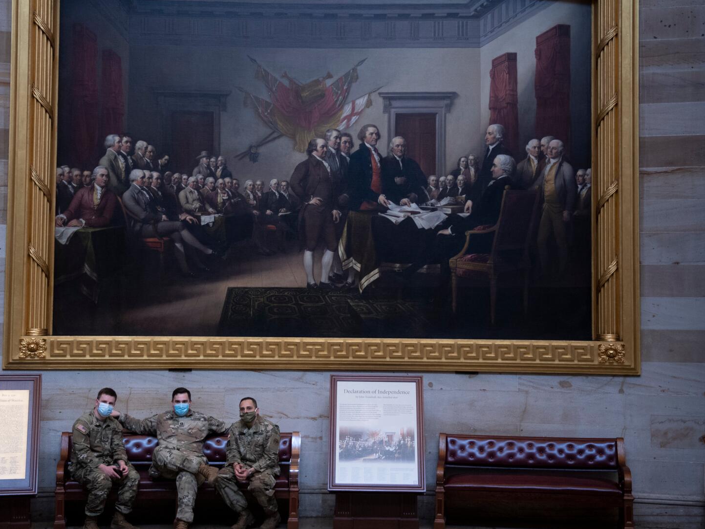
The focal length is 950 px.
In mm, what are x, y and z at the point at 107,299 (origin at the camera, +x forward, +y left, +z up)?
(9756, 2527, -366)

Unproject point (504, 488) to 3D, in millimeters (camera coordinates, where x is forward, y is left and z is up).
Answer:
(9135, -1449, -2137)

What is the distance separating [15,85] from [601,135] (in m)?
5.96

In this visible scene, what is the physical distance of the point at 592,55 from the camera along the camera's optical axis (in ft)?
32.5

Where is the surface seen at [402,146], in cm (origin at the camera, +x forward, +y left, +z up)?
(995, -52, 124)

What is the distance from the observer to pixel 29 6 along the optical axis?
9.48 metres

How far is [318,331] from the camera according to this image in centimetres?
993

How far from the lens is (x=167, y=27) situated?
984 centimetres

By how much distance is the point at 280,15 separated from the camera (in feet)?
32.7

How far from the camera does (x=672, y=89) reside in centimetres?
974

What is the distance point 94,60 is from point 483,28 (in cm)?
407

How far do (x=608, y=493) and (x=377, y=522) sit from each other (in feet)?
7.26

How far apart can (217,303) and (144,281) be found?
2.60 ft

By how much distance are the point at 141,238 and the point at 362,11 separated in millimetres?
3329

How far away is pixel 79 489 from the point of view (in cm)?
900

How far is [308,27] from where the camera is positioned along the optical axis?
9.97 m

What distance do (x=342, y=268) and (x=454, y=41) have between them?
2.66 metres

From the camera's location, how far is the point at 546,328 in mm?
9851
